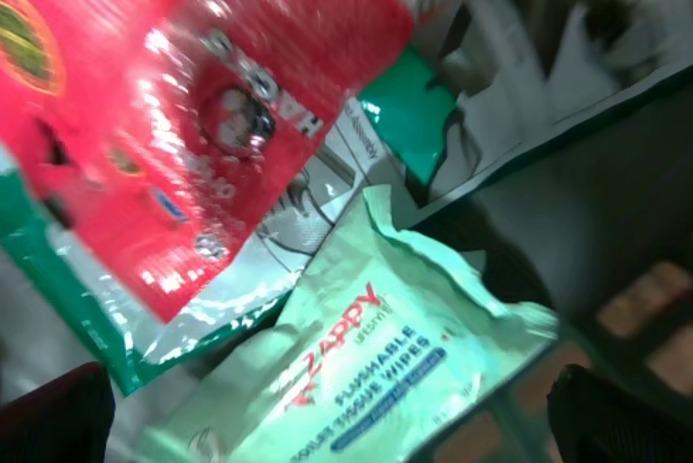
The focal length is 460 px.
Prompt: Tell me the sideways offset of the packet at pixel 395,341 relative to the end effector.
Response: The side offset from the fingertips to the packet at pixel 395,341 works out to 2.1 centimetres right.

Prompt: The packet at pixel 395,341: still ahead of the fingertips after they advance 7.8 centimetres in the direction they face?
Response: nope

